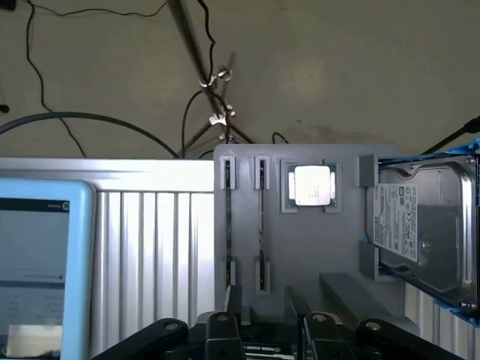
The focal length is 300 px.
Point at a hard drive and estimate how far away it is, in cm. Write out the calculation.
Pixel: (422, 215)
Edge pixels: (422, 160), (422, 290)
Span in pixels = 290 - 160 = 130 px
Actual span ≈ 10.2 cm
Depth = focal length · actual span / span in pixels = 300 · 10.2 / 130 = 23.5 cm
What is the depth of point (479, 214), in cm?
17.9
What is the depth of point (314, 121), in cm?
118.5
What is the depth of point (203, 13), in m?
1.202
